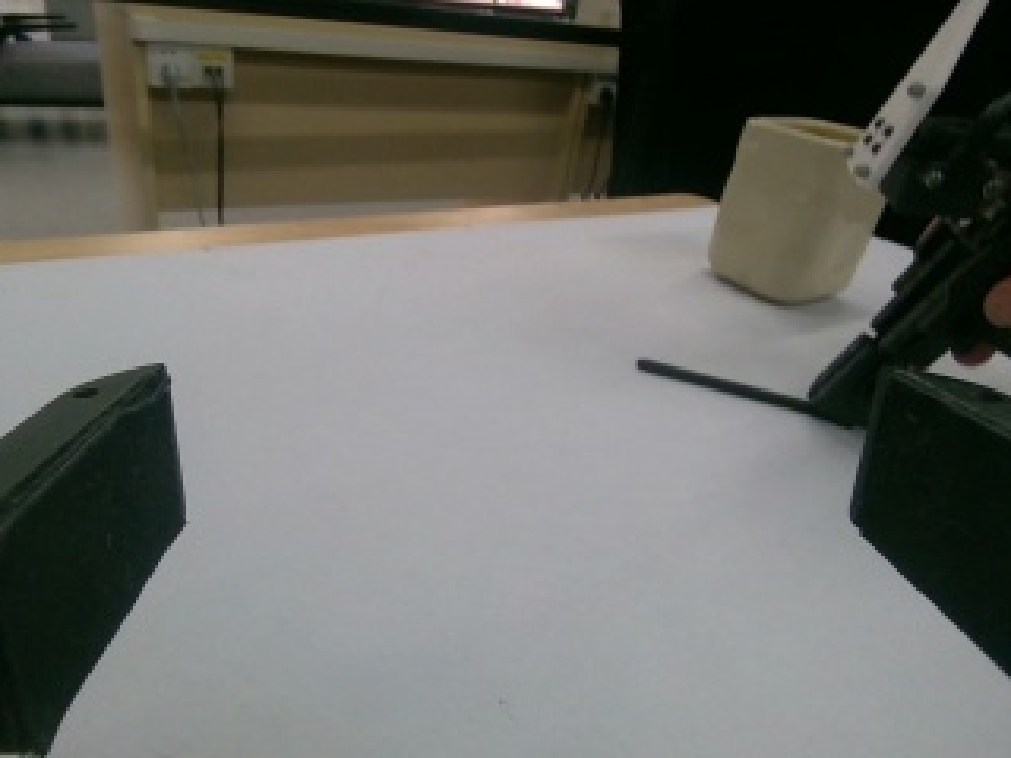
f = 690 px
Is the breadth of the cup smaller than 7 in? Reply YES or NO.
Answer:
YES
